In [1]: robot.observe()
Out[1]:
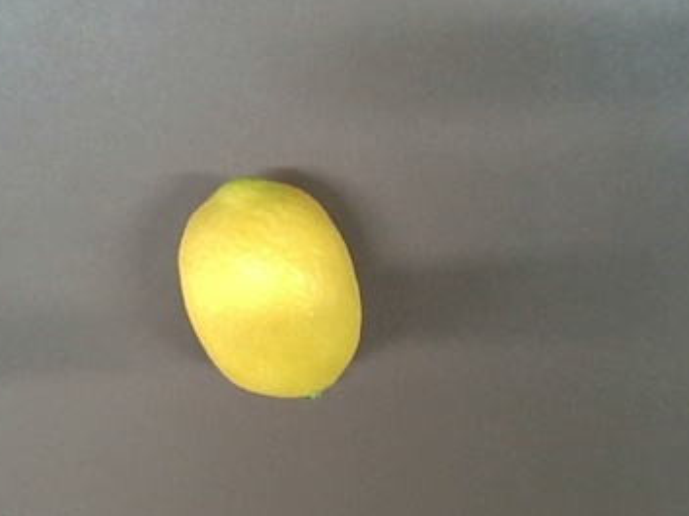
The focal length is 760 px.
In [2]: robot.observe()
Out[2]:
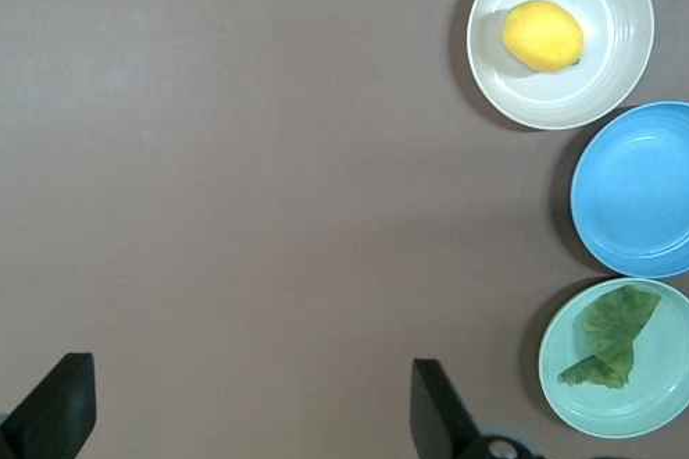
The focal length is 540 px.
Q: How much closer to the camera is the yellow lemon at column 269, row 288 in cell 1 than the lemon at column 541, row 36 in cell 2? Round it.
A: 27 cm.
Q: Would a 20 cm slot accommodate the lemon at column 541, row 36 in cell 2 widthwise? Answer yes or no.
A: Yes.
